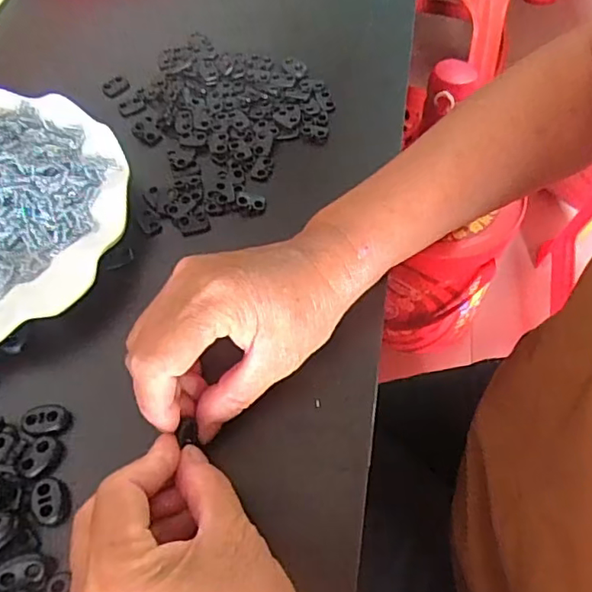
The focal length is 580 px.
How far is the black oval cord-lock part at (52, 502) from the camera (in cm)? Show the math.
Edges: (49, 477), (49, 527)
Actual size ~ 2.4 cm
Apparent size = 527 - 477 = 50 px
Depth = focal length * actual size / apparent size = 580 * 2.4 / 50 = 27.8 cm
